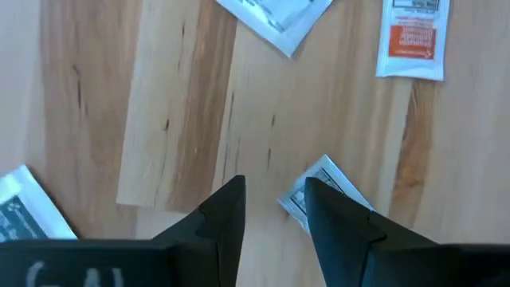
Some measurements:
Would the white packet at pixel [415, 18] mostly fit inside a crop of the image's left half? no
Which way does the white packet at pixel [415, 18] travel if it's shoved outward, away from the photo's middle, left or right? right
